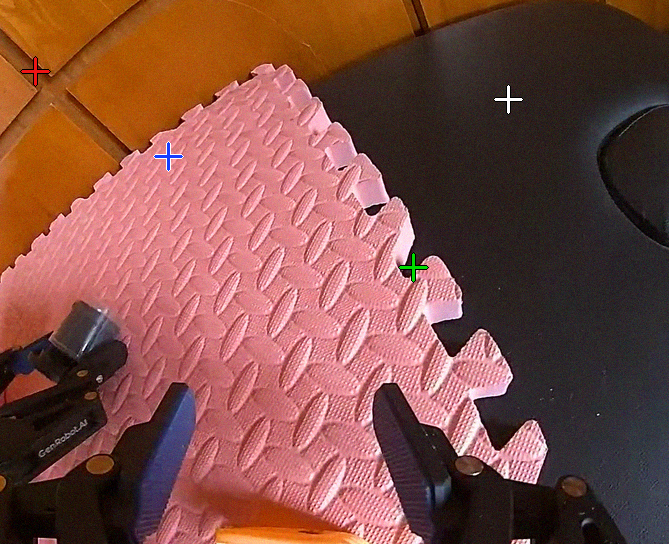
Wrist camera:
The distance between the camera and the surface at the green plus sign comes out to 19 cm.
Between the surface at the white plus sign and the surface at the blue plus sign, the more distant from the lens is the surface at the blue plus sign.
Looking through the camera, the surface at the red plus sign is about 26 cm away.
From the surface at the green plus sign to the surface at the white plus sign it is 17 cm.
